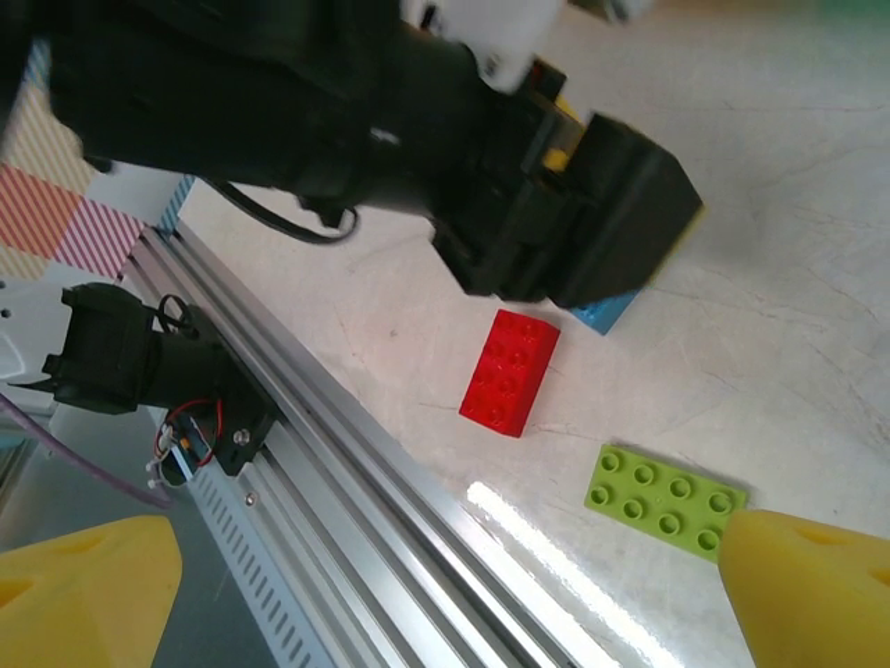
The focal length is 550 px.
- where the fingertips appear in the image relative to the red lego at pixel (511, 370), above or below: below
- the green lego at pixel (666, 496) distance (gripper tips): 18 cm
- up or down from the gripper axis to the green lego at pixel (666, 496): down
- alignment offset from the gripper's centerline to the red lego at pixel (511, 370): right by 4 cm, then down by 7 cm
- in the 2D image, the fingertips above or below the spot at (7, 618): above
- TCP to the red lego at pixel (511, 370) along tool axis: 19 cm
